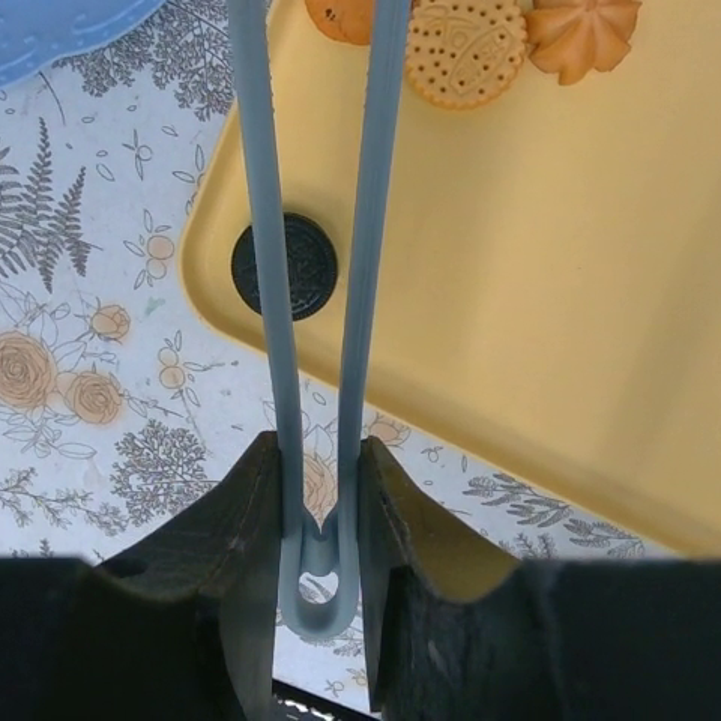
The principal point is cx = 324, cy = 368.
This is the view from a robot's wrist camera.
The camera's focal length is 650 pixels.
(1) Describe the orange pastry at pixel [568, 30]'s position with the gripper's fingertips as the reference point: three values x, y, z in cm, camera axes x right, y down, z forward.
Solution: 9.4, -14.7, 9.7
